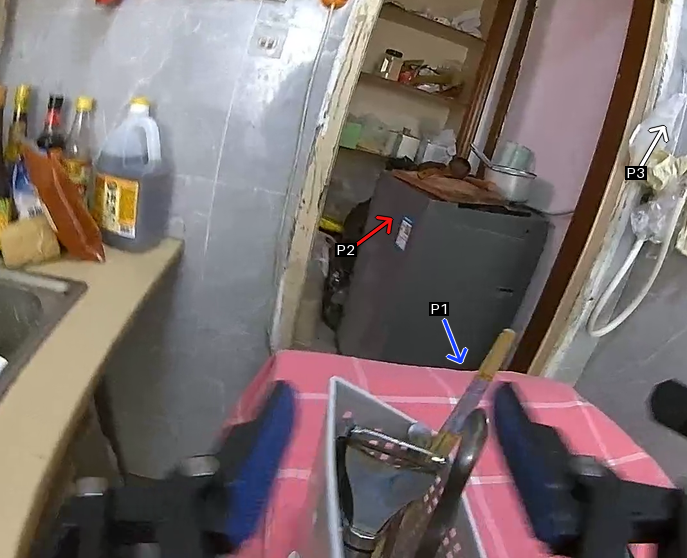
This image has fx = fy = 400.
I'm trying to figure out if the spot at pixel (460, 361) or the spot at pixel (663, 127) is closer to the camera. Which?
That's the spot at pixel (663, 127).
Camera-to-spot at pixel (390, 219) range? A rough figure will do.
Estimated at 1.4 m.
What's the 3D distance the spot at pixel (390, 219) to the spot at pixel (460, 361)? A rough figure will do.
Looks like 0.6 m.
